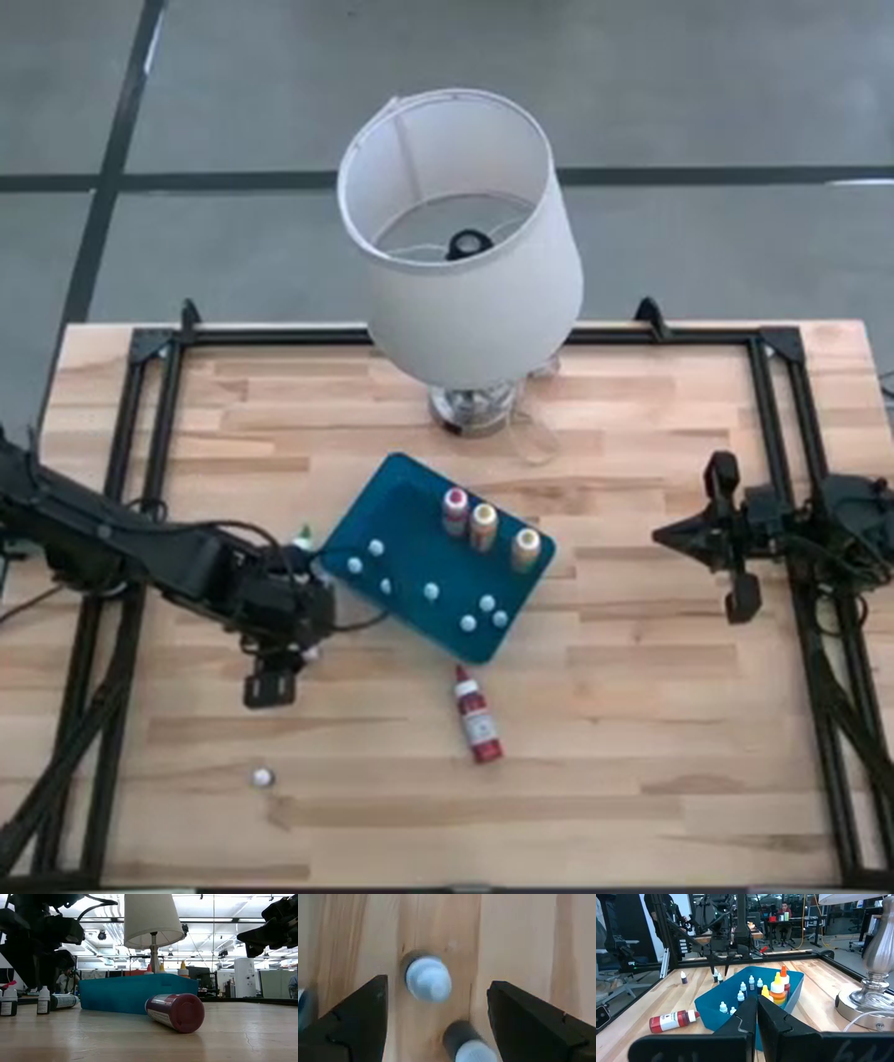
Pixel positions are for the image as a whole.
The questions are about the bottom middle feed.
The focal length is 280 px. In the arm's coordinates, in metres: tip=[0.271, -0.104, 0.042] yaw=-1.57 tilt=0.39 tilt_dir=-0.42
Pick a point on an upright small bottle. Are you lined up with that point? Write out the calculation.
Upright small bottle: pixel (427, 976)
Spot straight below the gripper: (433, 984)
Offset right in the picture ≈ -0.003 m
Offset up in the picture ≈ 0.003 m
Picture right, in the arm's axes = (cos(yaw), sin(yaw)) = (cos(-1.57), sin(-1.57)) = (0.001, -1.000)
Picture up, in the arm's axes = (-sin(yaw), cos(yaw)) = (1.000, 0.001)
Move = offset right · picture right + offset up · picture up = -0.003 · (0.001, -1.000) + 0.003 · (1.000, 0.001) = (0.003, 0.003) m
Goal = tip + move = (0.271, -0.104) + (0.003, 0.003) = (0.274, -0.101) m
Length of the move = √(0.003² + 0.003²) = 0.004 m
Lined up (within 0.02 m)? 0.004 < 0.02, so yes
